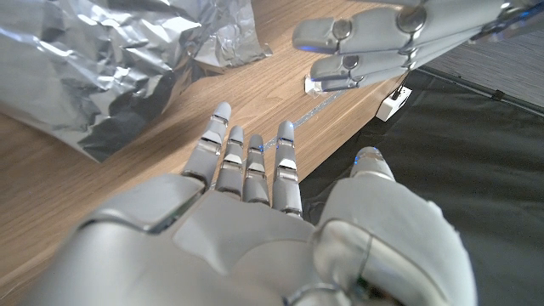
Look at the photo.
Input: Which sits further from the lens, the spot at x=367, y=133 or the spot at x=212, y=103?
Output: The spot at x=367, y=133.
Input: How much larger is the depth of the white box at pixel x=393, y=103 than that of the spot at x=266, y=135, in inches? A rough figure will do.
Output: 13 in.
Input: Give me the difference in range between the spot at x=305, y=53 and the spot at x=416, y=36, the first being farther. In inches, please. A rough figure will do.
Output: 8 in.
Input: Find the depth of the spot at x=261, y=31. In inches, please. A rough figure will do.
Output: 9 in.
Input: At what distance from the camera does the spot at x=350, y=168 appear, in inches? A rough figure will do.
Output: 25 in.
